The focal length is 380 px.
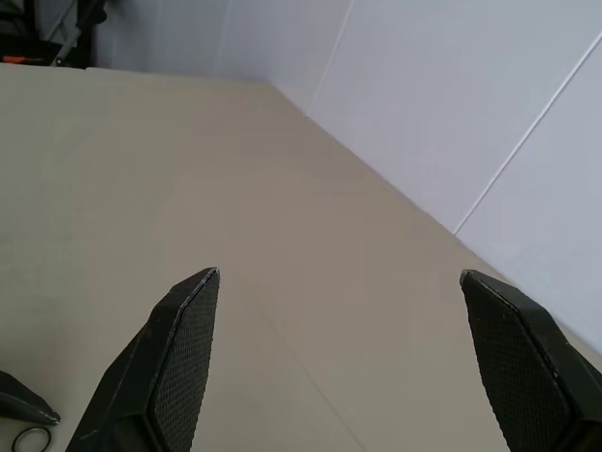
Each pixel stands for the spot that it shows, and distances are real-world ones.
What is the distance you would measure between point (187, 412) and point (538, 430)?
0.223 ft

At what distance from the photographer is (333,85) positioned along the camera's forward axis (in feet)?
2.641

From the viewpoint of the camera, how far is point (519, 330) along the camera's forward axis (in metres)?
0.078

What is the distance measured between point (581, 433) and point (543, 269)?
0.602m

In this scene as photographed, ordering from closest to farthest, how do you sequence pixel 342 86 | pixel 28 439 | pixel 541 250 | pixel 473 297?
1. pixel 473 297
2. pixel 28 439
3. pixel 541 250
4. pixel 342 86

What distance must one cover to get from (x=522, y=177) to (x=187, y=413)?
0.621m

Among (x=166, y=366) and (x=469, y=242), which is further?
(x=469, y=242)

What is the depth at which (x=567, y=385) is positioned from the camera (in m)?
0.065

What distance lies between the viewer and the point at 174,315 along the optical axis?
7.9cm

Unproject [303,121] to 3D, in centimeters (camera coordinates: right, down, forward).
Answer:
(0.8, -23.7, 86.2)

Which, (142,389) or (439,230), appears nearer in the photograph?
(142,389)

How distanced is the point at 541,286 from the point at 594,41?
0.342 meters

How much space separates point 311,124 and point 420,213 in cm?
32.6

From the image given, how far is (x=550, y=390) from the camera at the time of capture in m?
0.067

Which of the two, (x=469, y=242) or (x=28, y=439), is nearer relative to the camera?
(x=28, y=439)

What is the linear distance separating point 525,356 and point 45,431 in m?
0.266

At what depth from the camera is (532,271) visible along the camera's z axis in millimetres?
585

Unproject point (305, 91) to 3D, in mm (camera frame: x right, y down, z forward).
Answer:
(12, -304, 857)

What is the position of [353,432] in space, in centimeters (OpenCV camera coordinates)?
(4.1, 15.9, 29.6)

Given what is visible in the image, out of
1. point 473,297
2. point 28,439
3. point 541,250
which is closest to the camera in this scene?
point 473,297

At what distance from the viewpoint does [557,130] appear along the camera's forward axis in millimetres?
531

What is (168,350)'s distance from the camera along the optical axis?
2.86 inches

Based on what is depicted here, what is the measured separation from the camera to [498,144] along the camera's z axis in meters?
0.590
